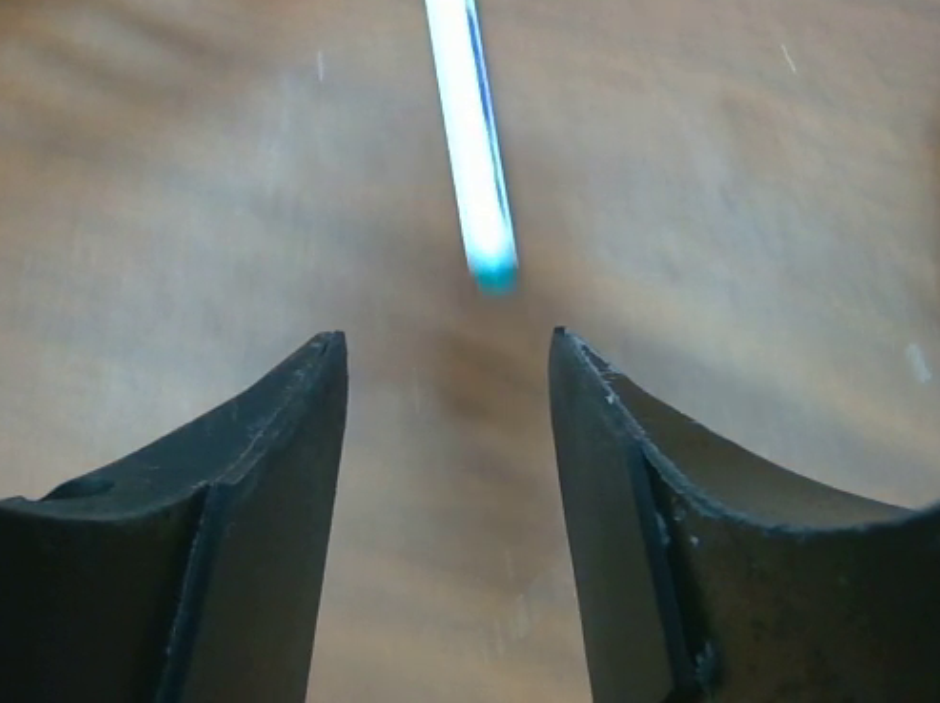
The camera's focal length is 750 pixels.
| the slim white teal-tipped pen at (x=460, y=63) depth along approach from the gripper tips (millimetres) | 89 |
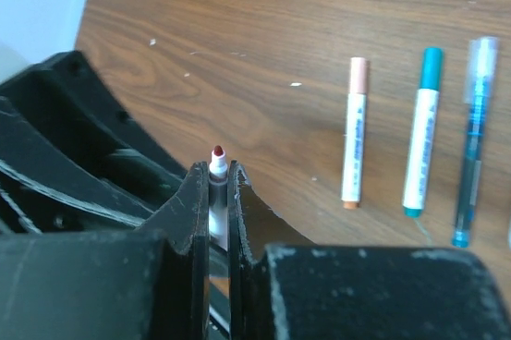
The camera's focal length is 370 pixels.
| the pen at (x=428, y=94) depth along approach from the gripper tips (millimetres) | 100 |
